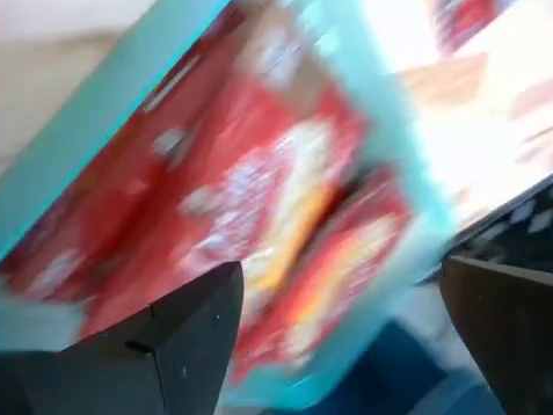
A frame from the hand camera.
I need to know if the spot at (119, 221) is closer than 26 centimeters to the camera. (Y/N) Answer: Y
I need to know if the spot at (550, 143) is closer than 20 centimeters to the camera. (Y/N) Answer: N
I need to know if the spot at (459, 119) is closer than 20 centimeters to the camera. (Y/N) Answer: N
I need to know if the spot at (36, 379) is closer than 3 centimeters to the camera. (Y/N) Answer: N
